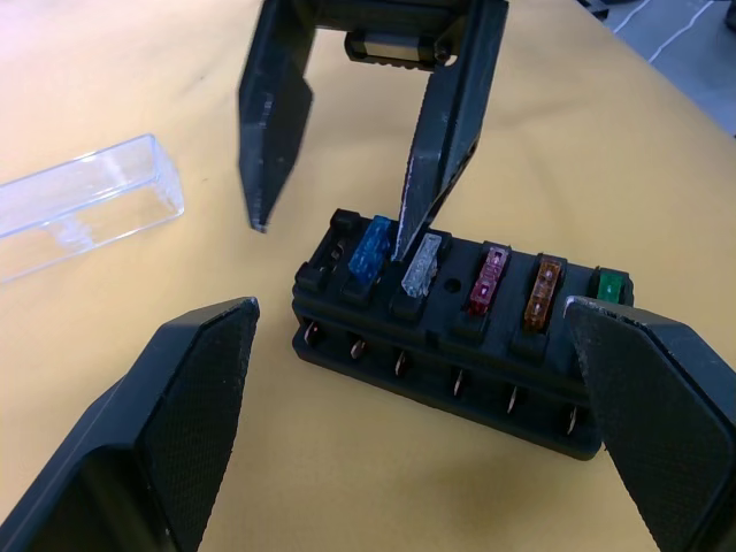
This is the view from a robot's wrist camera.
How far is the spot at 167,216 from me, looking through this camera, in centimeters? No need to be exact. -> 20 cm.
What's the depth of the spot at 521,332 in this frame, in centimeters? No need to be exact. -> Looks like 12 cm.
Give the depth of the spot at 339,309 relative to the camera. I need it in centimeters. No need to be exact. -> The depth is 13 cm.
